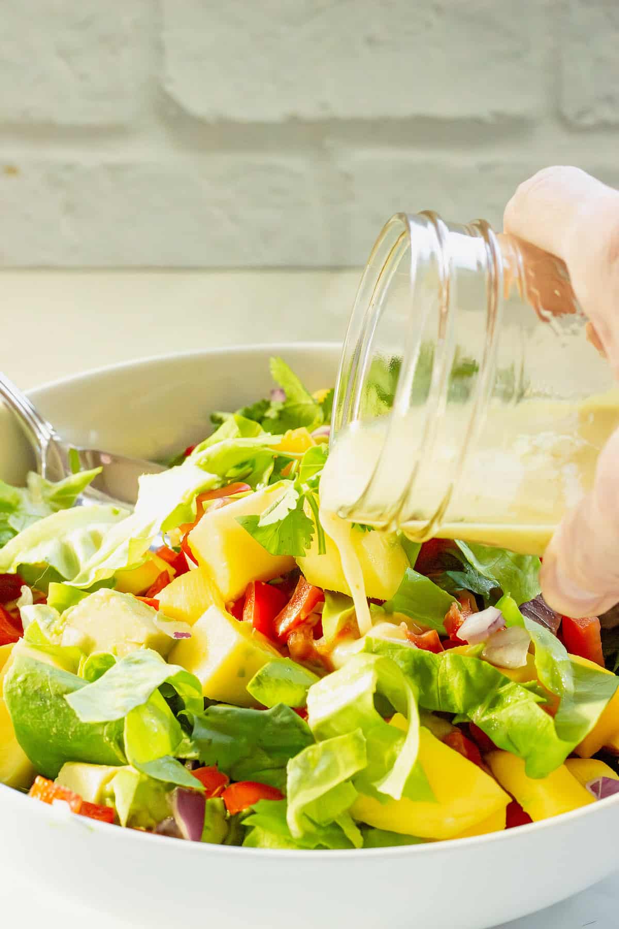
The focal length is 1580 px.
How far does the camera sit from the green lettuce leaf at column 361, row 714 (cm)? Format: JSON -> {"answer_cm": 35.5}
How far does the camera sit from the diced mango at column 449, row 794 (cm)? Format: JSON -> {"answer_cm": 34.8}
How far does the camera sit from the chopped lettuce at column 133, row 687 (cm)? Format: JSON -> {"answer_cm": 36.3}
